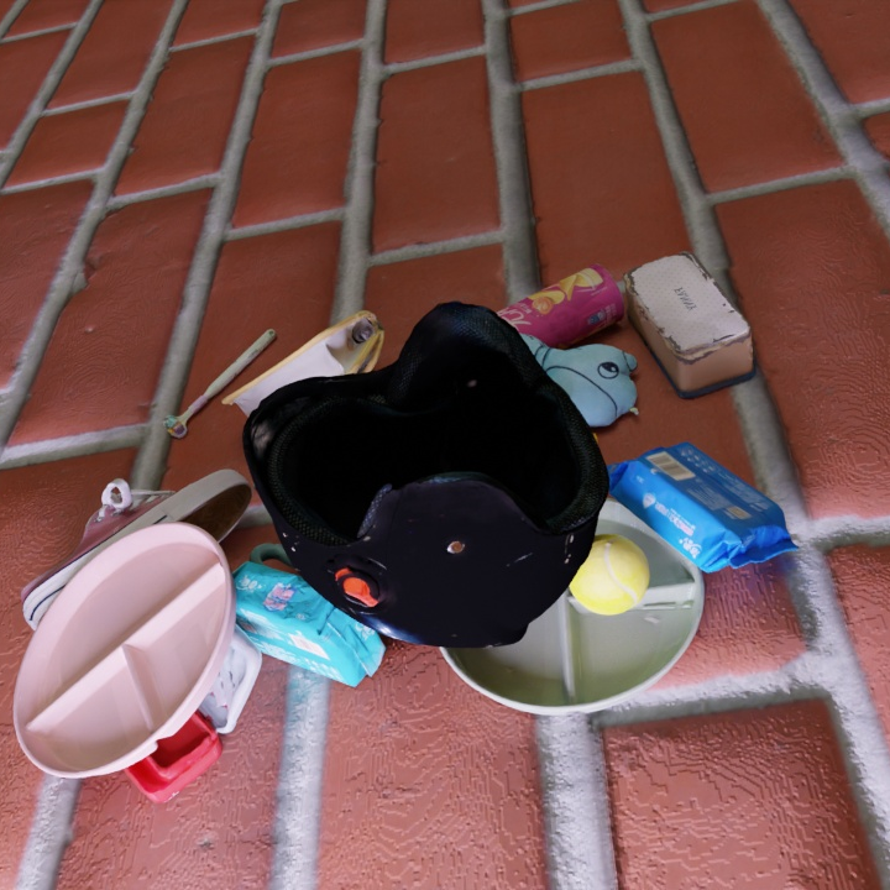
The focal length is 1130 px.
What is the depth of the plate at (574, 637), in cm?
96.0
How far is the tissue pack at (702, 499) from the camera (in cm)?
96.4
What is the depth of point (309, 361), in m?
1.19
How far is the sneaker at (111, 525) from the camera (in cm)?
108.9
